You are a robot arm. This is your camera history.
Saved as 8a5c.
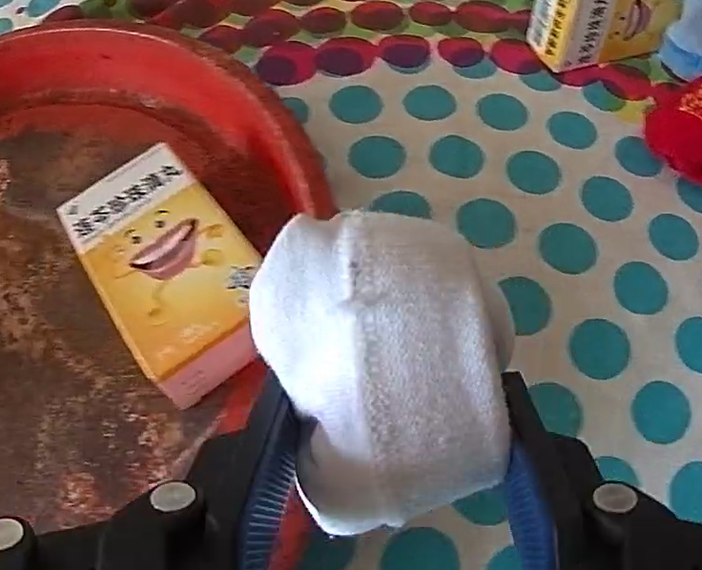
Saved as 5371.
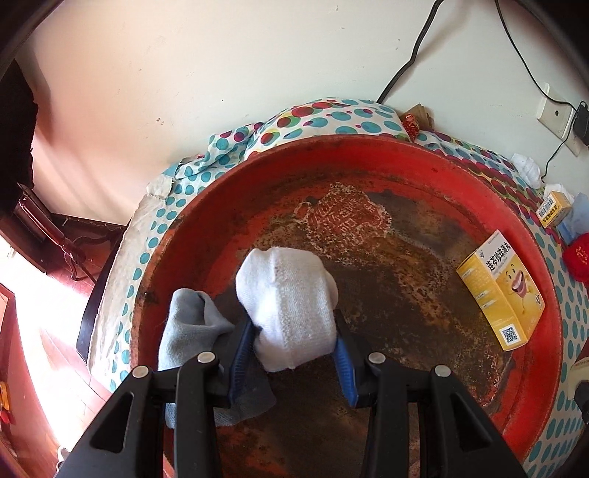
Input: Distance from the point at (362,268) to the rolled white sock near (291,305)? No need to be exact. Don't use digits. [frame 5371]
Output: three inches
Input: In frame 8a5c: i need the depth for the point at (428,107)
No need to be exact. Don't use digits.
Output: ten inches
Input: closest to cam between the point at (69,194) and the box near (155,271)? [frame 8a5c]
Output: the box near (155,271)
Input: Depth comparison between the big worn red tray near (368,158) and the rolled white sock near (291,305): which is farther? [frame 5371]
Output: the big worn red tray
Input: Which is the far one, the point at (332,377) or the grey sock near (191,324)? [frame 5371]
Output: the point at (332,377)
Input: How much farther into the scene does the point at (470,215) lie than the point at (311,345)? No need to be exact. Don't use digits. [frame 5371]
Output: three inches
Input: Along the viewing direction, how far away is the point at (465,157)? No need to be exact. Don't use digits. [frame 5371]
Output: nine inches
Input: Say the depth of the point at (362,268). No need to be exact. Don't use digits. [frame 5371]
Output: six inches
